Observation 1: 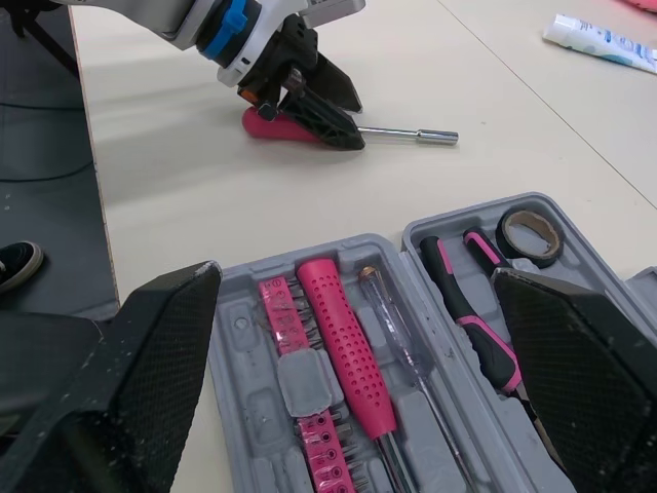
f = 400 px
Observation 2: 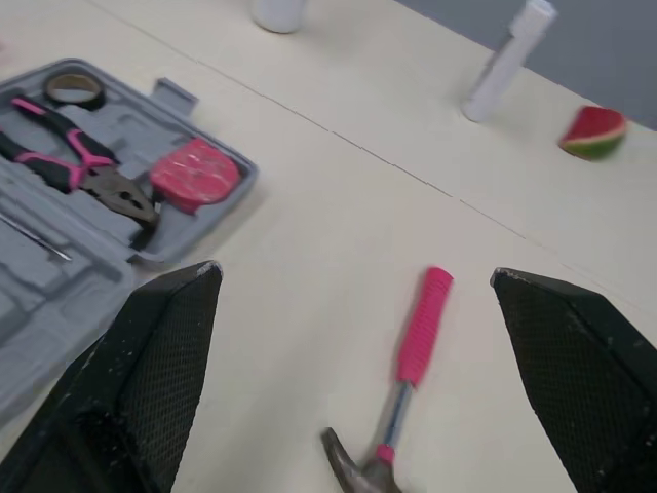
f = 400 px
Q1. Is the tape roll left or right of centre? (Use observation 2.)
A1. left

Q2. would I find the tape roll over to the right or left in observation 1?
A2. right

